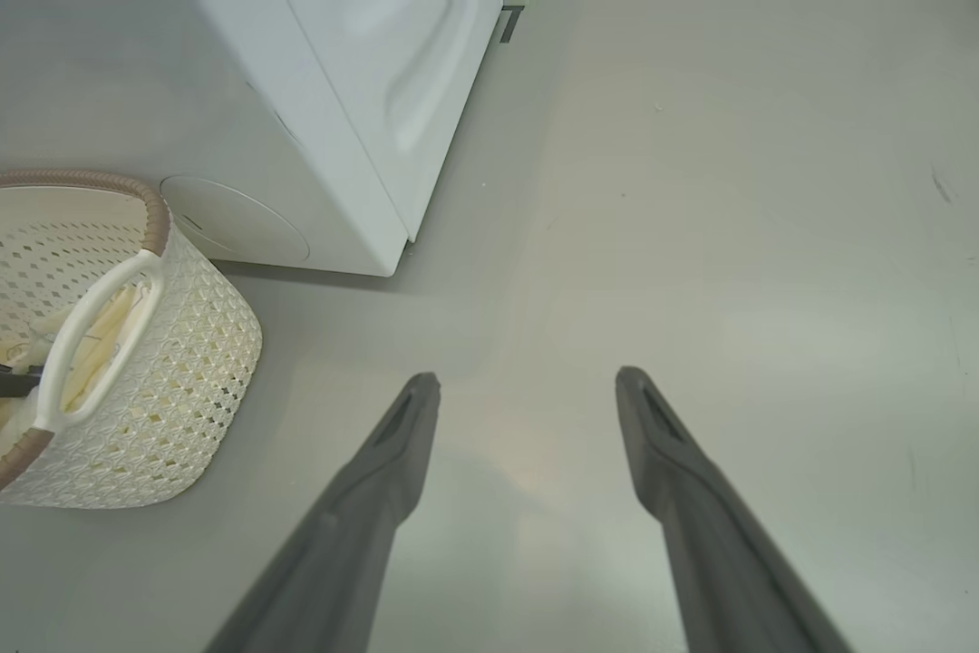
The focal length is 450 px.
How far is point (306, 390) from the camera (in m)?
0.364
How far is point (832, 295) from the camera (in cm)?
36.8
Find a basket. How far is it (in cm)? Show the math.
Position in the image: (116, 454)
Edges: (105, 173), (105, 507)
Size in the image = 507 − 173 = 334 px
True size ≈ 21.9 cm
Distance from the camera = focal length × true size / size in the image = 450 × 21.9 / 334 = 29.5 cm
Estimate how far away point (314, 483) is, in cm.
33.0
